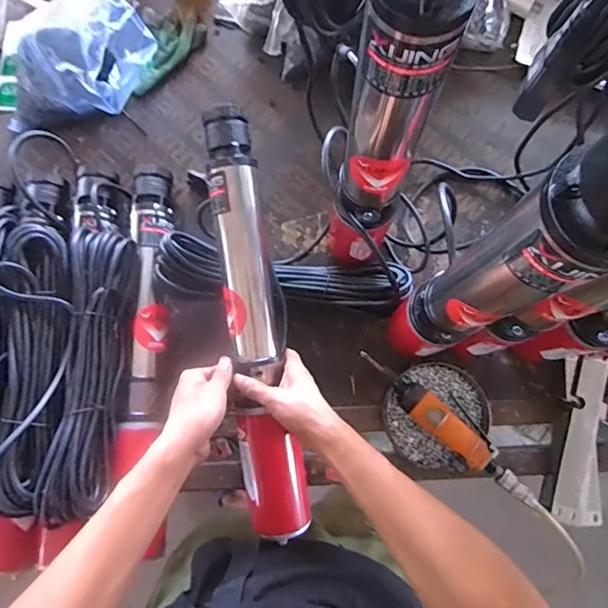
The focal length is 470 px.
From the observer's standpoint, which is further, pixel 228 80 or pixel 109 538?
pixel 228 80

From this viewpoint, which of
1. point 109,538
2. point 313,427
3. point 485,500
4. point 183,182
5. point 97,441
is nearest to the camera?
point 109,538

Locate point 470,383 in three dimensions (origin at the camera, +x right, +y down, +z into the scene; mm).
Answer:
(231, 110, 647)

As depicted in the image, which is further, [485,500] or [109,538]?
[485,500]

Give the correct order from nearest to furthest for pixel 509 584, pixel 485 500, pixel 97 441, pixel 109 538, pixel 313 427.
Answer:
pixel 509 584 → pixel 109 538 → pixel 313 427 → pixel 97 441 → pixel 485 500

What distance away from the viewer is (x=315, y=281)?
649mm

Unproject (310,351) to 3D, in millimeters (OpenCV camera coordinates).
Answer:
(9, 69, 686)

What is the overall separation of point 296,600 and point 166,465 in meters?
0.184

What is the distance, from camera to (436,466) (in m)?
0.622

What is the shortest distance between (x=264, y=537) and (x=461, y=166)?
0.602m

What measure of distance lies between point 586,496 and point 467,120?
58.2cm

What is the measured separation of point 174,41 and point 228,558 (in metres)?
0.776

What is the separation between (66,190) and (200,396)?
41.4 cm

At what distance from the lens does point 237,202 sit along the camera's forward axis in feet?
1.860

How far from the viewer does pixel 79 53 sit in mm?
694

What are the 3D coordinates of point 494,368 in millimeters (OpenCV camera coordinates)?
(277, 93, 677)

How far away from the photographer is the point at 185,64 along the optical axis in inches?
30.91

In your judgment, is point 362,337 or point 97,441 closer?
point 97,441

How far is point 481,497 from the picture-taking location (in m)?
1.588

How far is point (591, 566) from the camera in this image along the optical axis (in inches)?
62.60

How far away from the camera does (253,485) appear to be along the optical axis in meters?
0.583

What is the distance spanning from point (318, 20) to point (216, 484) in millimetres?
566

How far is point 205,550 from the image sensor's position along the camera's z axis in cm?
55.4
